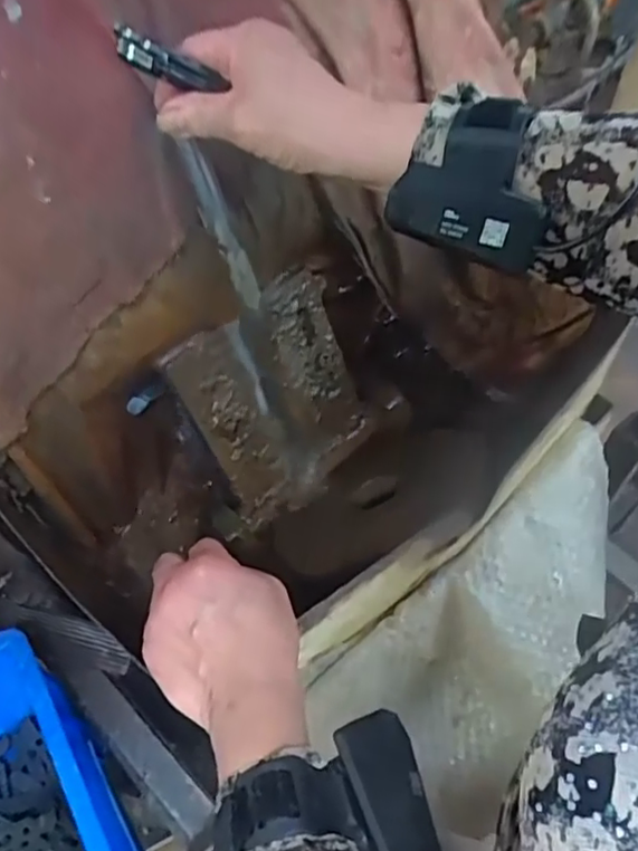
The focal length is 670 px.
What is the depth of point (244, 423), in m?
0.572
